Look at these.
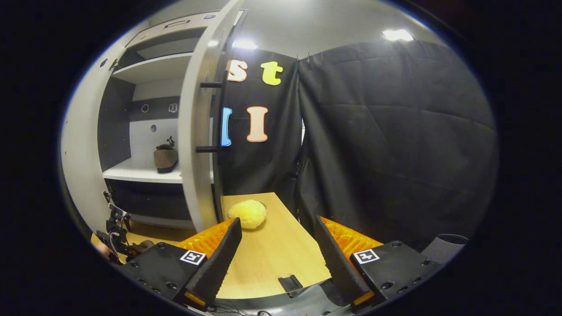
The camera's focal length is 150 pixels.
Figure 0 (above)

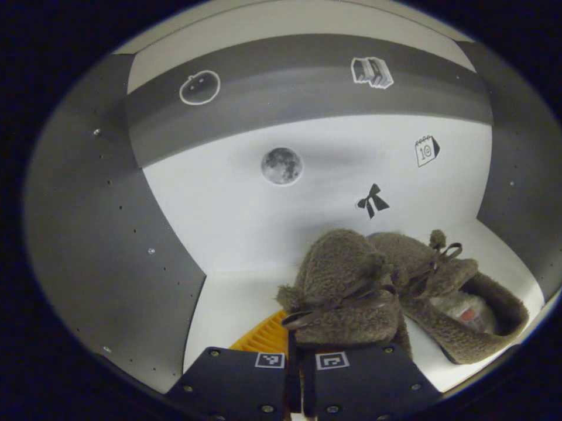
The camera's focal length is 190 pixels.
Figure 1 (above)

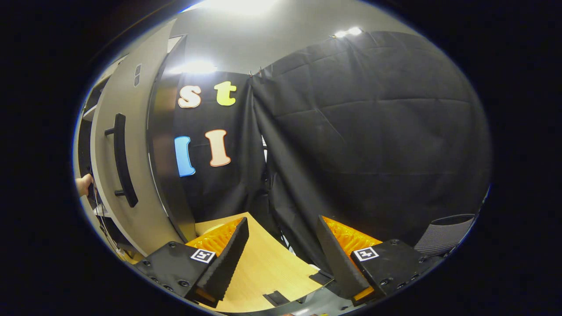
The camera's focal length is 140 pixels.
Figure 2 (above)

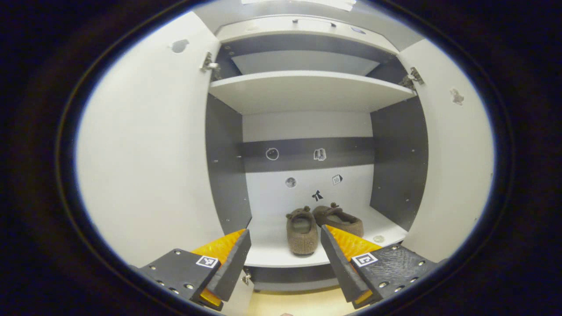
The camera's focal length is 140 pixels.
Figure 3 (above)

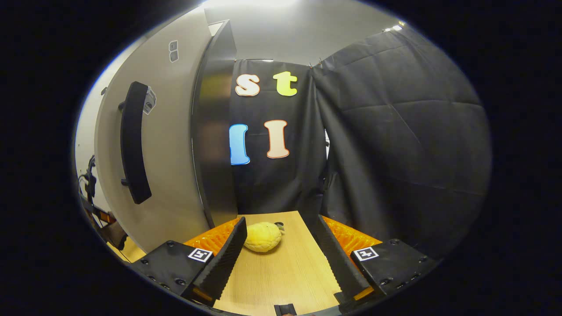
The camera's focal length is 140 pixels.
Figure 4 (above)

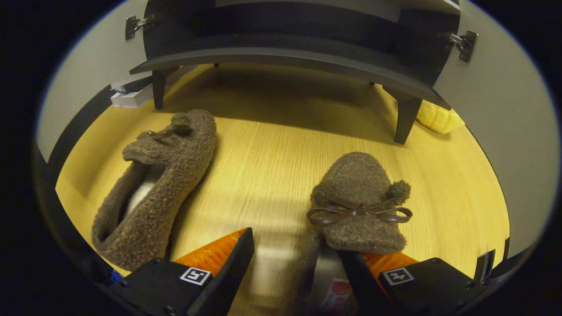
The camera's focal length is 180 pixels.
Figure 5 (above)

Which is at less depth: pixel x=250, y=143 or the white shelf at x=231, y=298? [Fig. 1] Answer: pixel x=250, y=143
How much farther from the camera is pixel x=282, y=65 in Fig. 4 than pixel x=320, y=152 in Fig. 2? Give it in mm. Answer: 205 mm
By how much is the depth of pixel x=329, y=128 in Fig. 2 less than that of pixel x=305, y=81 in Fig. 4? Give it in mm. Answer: 318 mm
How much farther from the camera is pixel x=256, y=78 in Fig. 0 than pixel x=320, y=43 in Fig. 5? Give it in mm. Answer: 699 mm
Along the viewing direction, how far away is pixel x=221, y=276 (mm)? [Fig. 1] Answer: 271 mm
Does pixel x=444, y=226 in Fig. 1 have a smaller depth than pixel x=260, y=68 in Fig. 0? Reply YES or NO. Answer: YES
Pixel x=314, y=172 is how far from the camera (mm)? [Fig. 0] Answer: 1024 mm
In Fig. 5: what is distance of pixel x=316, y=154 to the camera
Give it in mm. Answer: 226 mm
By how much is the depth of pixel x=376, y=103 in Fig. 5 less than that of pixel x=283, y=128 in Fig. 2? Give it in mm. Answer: 495 mm
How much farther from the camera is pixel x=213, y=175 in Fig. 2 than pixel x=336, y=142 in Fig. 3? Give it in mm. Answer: 400 mm
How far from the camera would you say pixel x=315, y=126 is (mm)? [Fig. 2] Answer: 662 mm
